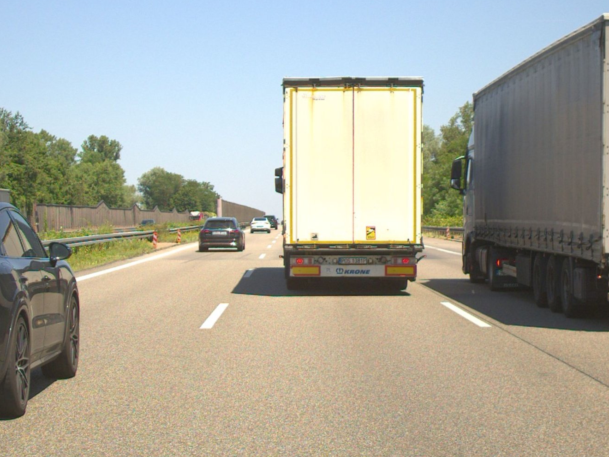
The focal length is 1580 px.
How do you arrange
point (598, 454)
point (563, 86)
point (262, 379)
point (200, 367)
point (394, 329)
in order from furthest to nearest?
1. point (563, 86)
2. point (394, 329)
3. point (200, 367)
4. point (262, 379)
5. point (598, 454)

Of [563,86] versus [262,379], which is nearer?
[262,379]

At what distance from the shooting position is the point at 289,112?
27950mm

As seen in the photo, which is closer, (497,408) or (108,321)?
(497,408)

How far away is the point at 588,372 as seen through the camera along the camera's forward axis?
1521cm

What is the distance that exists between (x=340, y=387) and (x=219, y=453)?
383 cm

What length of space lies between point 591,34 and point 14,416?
1233cm

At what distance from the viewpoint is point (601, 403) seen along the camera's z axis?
12.8 m

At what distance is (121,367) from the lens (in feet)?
51.7

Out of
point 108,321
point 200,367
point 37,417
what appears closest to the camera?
point 37,417

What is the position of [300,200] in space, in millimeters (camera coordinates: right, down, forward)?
(-72, -484, 27700)

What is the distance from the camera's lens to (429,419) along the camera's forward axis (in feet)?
38.2

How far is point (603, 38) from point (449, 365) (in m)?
6.74

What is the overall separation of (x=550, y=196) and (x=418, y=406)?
43.4ft

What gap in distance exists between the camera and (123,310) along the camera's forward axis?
82.0 feet

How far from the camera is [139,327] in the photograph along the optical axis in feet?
69.8

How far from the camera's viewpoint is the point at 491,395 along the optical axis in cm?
1320

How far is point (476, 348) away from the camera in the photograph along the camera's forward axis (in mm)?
17998

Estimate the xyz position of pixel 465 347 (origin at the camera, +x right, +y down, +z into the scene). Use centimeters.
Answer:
(183, 135, 1804)

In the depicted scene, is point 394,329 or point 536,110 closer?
point 394,329

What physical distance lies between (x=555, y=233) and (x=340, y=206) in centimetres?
457

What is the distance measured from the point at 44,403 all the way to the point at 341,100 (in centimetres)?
1585

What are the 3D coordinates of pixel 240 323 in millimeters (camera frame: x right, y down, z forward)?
(-874, 1295, 21575)
